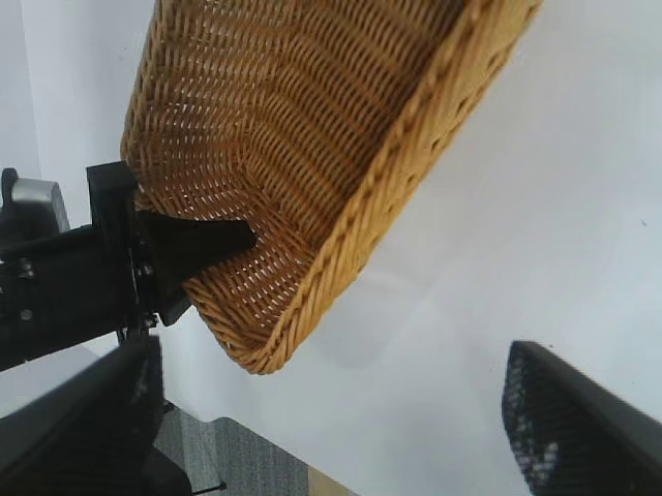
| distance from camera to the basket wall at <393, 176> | 21.1 cm |
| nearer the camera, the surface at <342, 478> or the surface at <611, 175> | The surface at <611, 175> |
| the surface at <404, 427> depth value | 33.3 cm |
